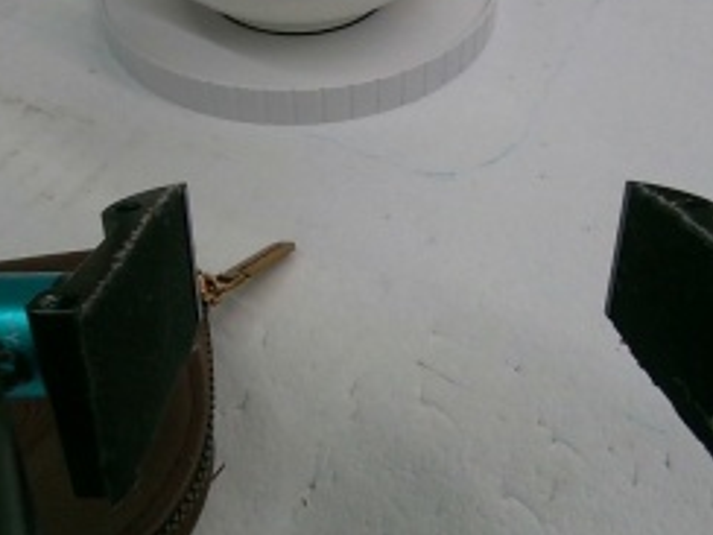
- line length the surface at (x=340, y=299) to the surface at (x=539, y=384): 59 millimeters.
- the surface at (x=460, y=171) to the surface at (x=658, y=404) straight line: 94 millimeters.
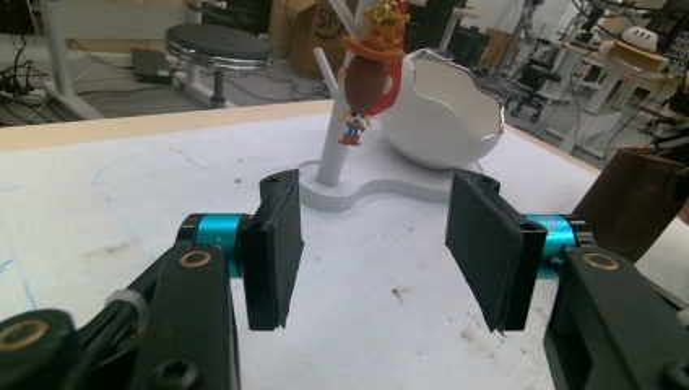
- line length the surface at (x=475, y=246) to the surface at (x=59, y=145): 317 millimeters.
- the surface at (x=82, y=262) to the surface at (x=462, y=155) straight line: 312 millimeters.
